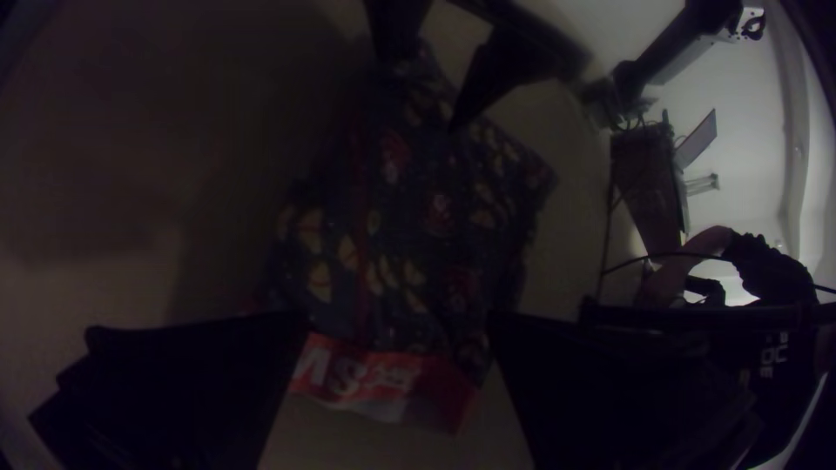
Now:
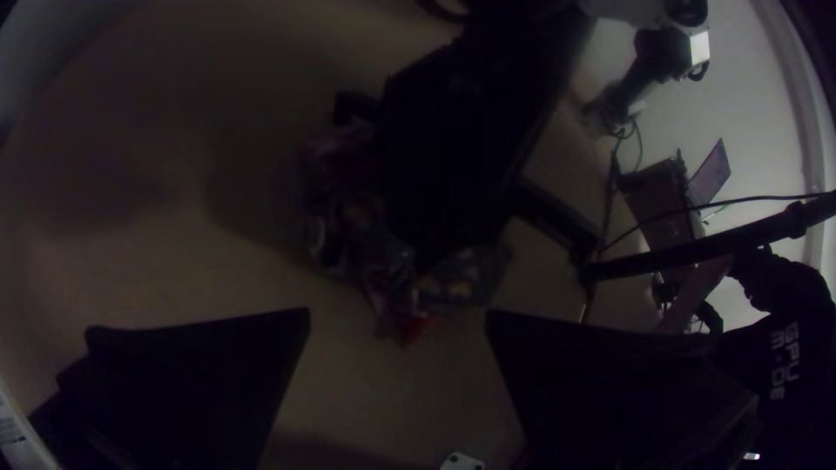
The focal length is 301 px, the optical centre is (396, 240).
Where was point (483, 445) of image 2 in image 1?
out of view
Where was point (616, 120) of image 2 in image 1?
[620, 110]
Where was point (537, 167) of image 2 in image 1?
[543, 211]
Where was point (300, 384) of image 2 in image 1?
out of view
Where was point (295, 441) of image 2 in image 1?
out of view
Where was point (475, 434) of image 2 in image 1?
out of view
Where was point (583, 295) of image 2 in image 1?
hidden
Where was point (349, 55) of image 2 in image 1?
[270, 108]
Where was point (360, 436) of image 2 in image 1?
out of view
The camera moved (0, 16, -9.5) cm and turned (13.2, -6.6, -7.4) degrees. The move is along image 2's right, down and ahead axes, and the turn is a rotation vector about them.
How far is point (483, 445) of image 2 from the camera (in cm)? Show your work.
Same point in image 1: out of view, so can't triangulate
Estimated depth: about 25.5 cm
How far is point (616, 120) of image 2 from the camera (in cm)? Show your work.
Same point in image 1: (620, 110)
Lens distortion: too large to triangulate
Estimated depth: about 43.4 cm
